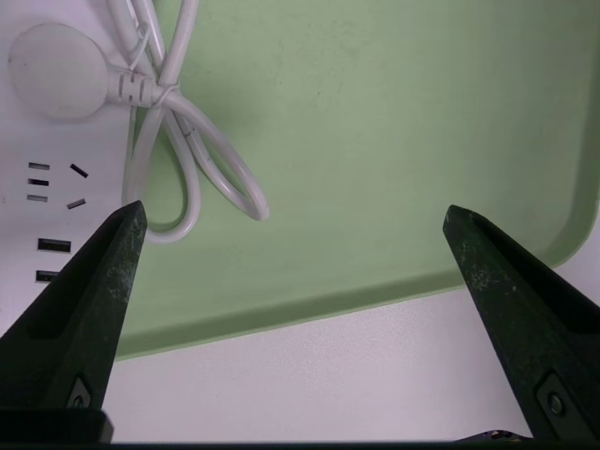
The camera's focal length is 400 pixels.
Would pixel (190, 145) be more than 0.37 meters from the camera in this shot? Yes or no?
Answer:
No.
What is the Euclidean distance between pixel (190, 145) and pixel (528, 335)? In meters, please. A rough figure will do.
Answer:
That's roughly 0.15 meters.
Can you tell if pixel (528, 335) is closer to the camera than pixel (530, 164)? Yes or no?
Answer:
Yes.
